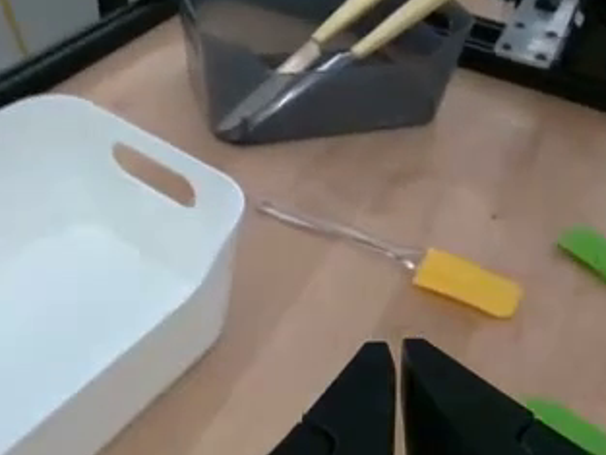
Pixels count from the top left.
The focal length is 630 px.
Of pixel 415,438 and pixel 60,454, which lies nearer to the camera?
pixel 415,438

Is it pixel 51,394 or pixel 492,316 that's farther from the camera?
pixel 492,316

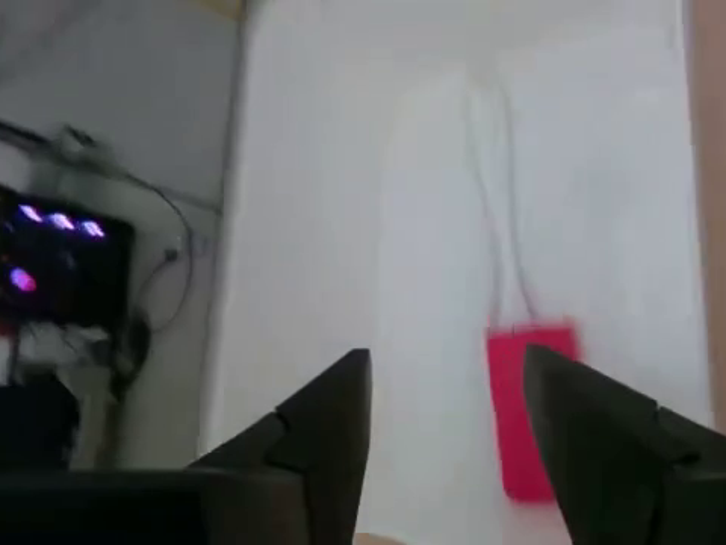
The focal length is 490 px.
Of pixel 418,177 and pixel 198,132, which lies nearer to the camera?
pixel 418,177

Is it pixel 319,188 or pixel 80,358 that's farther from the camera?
pixel 80,358

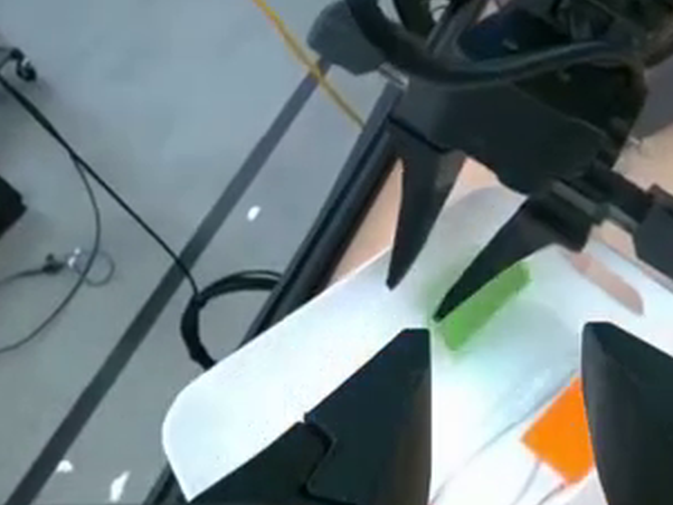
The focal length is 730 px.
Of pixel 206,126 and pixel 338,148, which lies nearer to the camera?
pixel 338,148

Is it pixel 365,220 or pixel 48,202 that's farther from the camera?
pixel 48,202

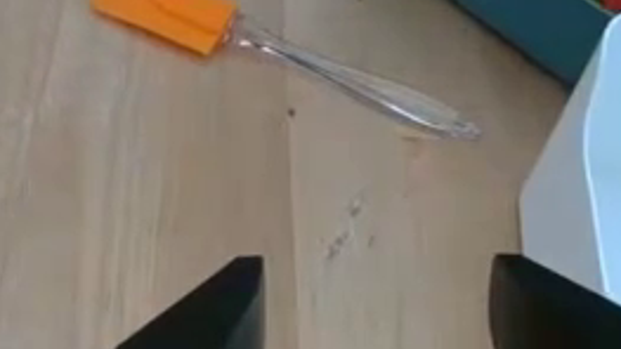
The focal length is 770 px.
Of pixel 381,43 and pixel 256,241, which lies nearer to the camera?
pixel 256,241

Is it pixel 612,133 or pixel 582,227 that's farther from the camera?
pixel 612,133

